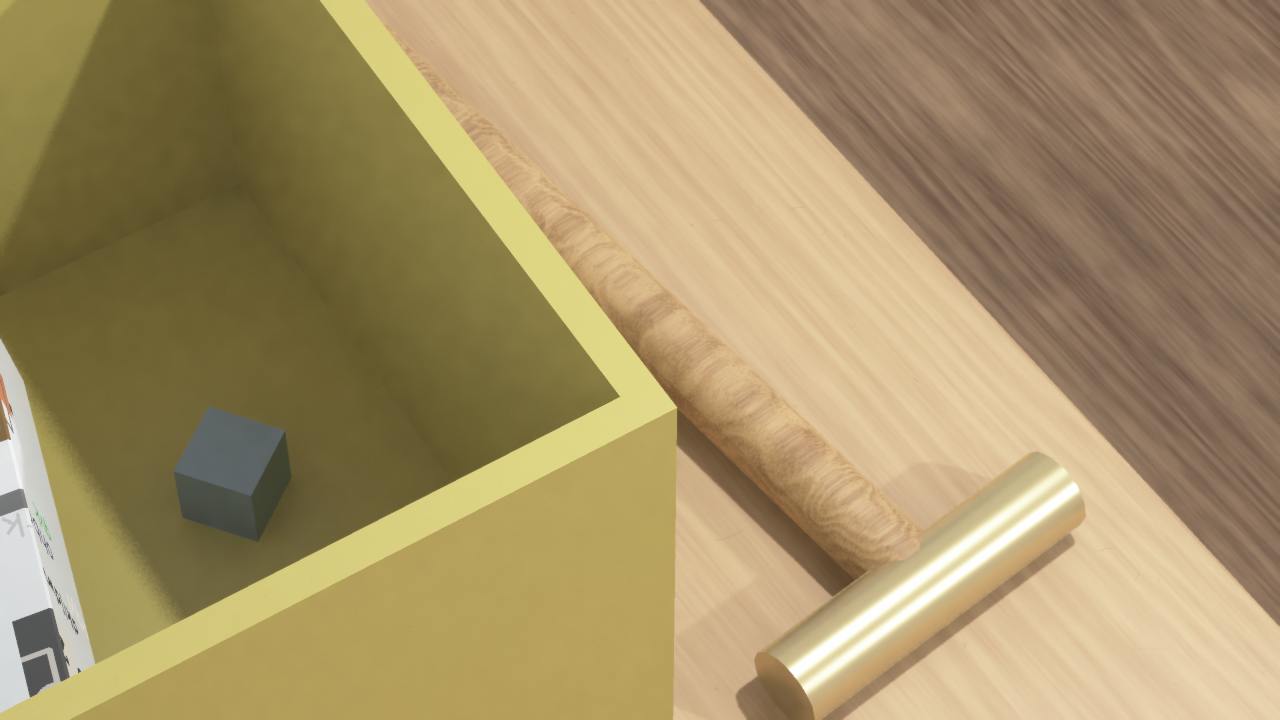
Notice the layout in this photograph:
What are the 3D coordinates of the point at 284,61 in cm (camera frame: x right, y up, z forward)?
(-10.5, 8.8, 108.5)

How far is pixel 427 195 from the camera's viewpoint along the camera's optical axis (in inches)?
40.06

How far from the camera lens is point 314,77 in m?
1.065

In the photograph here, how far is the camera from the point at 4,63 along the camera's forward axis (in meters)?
1.094

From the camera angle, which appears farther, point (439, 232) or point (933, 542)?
point (933, 542)

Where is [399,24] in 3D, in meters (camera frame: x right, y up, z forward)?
(-0.082, 0.114, 1.244)

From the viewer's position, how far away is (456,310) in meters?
1.043

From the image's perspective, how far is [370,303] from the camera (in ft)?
3.681

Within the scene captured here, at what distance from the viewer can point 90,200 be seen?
45.81 inches

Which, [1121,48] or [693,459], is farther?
[1121,48]

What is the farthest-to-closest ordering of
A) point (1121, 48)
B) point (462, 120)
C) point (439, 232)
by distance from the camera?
point (1121, 48)
point (462, 120)
point (439, 232)

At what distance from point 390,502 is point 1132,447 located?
1001 millimetres

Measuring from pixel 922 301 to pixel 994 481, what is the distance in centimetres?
8.8

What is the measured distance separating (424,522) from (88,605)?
0.216 m

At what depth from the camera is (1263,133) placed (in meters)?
2.195

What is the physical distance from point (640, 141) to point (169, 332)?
17.0 centimetres

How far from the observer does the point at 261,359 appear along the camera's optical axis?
115.9 centimetres

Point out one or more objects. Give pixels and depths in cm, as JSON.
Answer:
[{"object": "hammer", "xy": [797, 464], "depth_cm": 110.9}]
